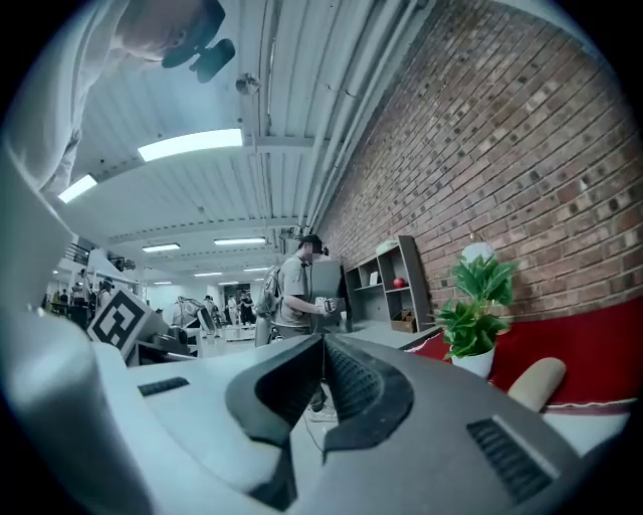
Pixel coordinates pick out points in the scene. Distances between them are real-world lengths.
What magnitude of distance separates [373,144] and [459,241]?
1.163 meters

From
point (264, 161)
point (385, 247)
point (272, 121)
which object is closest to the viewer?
point (385, 247)

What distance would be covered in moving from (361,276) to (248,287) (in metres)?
3.833

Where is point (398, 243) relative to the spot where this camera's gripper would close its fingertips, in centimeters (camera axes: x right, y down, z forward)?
(49.1, -14.0, 79.4)

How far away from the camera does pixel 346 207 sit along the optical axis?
6.230 feet

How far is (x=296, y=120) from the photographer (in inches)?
54.88

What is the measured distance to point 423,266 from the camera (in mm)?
865

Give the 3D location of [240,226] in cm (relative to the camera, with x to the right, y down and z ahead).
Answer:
(-183.0, -69.6, 314.3)

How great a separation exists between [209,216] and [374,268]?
11.132 feet

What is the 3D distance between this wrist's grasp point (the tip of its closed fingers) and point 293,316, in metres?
1.198

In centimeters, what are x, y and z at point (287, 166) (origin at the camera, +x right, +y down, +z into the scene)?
(-51.6, -138.1, 206.7)

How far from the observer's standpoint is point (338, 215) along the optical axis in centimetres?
217.3

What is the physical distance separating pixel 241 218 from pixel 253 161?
1.639 metres

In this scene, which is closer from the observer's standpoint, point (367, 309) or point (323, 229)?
point (367, 309)

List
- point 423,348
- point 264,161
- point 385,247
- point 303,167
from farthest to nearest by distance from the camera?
point 303,167 > point 264,161 > point 385,247 > point 423,348

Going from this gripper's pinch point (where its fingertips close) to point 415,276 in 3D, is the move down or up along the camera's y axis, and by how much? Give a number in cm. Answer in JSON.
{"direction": "down", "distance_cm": 6.0}

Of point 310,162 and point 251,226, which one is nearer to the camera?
point 310,162

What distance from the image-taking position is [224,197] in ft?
7.838

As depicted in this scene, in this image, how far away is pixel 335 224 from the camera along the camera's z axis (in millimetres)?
2316

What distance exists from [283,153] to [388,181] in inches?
60.32

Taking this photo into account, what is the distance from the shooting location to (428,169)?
0.731 meters

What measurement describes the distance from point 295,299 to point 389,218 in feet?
3.213

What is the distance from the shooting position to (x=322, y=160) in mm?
1694

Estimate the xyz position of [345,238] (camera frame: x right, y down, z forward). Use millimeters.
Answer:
(309, -251, 1999)

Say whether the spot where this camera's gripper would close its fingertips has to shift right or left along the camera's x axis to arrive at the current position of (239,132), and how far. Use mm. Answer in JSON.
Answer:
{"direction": "left", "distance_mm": 768}

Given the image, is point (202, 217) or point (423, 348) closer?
point (423, 348)

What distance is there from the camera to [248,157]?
5.740 ft
